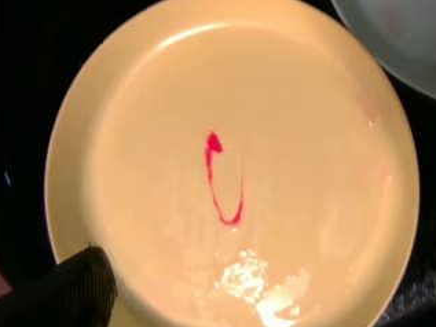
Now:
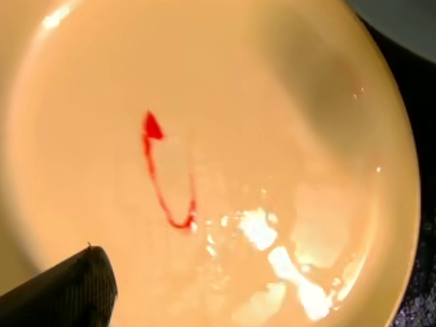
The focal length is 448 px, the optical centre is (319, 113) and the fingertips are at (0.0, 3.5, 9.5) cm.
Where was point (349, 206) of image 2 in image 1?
[363, 212]
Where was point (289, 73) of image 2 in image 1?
[325, 108]
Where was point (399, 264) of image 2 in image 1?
[398, 258]
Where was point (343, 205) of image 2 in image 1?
[358, 211]
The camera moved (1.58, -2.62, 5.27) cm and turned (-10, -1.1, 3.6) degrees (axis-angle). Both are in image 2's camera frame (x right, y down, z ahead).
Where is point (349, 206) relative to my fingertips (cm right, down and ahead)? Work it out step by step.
Match in image 1: (363, 212)
Lens distortion: small
With the camera's turn undone = (363, 212) rotated by (10, 1.1, -3.6) degrees = (374, 129)
Disparity in y = 129 - 206 = -77 px
Pixels from centre = 129 - 113 = 16 px
Depth = (focal length · move down - pixels from centre · move ahead) / disparity = (448 · (-2.62) - 16 · 5.27) / (-77) = (-1173.76 - 84.32) / (-77) = -1258.08 / (-77) = 16.3 cm
Right of the camera = (x - centre x) · depth / focal length = (349 - 319) · 16.3 / 448 = 1.1 cm
Down from the camera = (y - centre y) · depth / focal length = (206 - 113) · 16.3 / 448 = 3.4 cm
From the fingertips = (right, down, depth) - fingertips = (1.1, 3.4, 16.3) - (0.0, 3.5, 9.5) = (1.1, -0.1, 6.8) cm
Is that point where the fingertips would close? no
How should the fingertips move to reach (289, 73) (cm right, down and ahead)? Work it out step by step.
Match in image 1: (325, 108)
Lens distortion: small
With the camera's turn undone = (325, 108) rotated by (10, 1.1, -3.6) degrees = (331, 28)
Disparity in y = 28 - 73 = -45 px
Pixels from centre = 28 - 113 = -85 px
Depth = (focal length · move down - pixels from centre · move ahead) / disparity = (448 · (-2.62) - (-85) · 5.27) / (-45) = (-1173.76 - (-447.95)) / (-45) = -725.81 / (-45) = 16.1 cm
Right of the camera = (x - centre x) · depth / focal length = (289 - 319) · 16.1 / 448 = -1.1 cm
Down from the camera = (y - centre y) · depth / focal length = (73 - 113) · 16.1 / 448 = -1.4 cm
From the fingertips = (right, down, depth) - fingertips = (-1.1, -1.4, 16.1) - (0.0, 3.5, 9.5) = (-1.1, -4.9, 6.6) cm
Is that point where the fingertips would close? no
